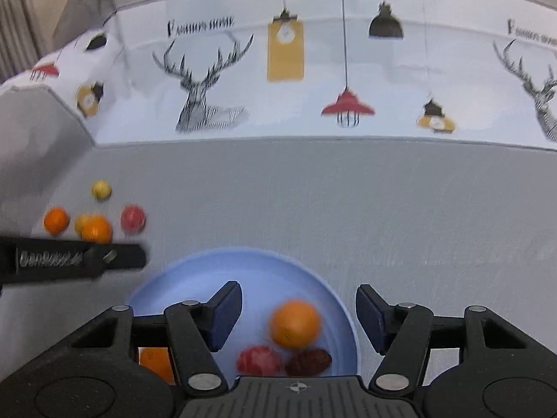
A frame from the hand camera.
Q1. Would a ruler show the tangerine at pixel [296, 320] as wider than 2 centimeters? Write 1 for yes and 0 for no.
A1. 1

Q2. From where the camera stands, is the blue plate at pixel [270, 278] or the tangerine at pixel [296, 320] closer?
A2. tangerine

